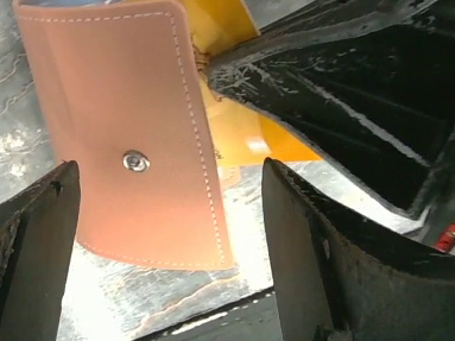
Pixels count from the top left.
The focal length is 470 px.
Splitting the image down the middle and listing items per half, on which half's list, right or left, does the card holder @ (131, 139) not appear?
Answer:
right
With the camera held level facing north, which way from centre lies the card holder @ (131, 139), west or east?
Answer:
west
